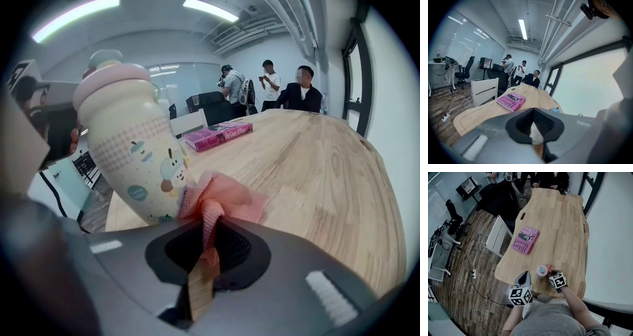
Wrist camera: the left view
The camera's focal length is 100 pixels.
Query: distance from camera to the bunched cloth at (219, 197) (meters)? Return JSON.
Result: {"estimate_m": 0.118}
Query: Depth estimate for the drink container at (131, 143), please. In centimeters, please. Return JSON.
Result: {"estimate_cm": 4.9}
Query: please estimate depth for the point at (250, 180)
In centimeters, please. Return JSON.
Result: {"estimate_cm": 15.7}
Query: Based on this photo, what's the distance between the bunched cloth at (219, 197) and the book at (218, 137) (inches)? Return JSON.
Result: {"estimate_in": 9.2}
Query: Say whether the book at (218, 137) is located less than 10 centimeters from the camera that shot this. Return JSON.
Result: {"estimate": false}
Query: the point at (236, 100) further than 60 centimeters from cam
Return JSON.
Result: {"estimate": true}
